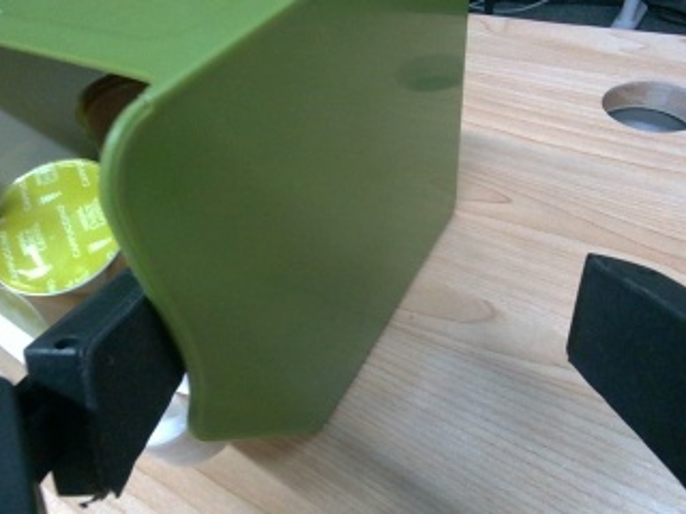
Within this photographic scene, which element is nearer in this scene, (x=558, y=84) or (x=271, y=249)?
(x=271, y=249)

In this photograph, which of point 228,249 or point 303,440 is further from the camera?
point 303,440

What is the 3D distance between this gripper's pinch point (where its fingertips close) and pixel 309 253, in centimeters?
1.6

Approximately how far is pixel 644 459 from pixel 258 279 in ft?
0.427

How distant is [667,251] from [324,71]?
0.168 metres

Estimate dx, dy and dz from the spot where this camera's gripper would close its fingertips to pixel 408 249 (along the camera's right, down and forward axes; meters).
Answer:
(0.018, -0.009, 0.063)

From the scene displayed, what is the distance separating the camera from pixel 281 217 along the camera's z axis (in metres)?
0.097

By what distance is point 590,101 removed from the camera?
262mm

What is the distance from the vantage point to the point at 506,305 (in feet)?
0.600

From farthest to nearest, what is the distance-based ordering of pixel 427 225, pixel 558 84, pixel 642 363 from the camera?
pixel 558 84 > pixel 427 225 > pixel 642 363

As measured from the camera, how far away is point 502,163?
0.237 m

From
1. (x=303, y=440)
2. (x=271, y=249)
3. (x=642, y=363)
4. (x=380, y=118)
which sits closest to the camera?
(x=642, y=363)

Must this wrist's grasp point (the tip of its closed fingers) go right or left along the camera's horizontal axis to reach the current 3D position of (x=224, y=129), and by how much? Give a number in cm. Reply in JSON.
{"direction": "left", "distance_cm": 2.6}

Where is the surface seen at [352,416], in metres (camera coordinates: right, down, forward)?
(0.003, 0.055, 0.161)

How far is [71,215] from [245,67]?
4.82 inches

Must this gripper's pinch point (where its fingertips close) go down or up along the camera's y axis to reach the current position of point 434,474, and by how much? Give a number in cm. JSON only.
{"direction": "down", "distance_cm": 6.2}

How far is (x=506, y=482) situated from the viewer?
0.142m

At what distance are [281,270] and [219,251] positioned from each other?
0.88 inches

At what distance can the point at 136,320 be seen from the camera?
6.6 centimetres

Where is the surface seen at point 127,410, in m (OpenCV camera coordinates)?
(-0.031, 0.022, 0.066)

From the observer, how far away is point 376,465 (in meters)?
0.150

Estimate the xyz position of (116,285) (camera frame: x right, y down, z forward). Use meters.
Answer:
(-0.035, 0.005, 0.072)

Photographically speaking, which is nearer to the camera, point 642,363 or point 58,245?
point 642,363

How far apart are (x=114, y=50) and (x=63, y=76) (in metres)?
0.131

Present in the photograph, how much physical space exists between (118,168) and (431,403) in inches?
5.21

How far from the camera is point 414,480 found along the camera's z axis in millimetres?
145

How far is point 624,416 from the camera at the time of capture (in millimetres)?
82
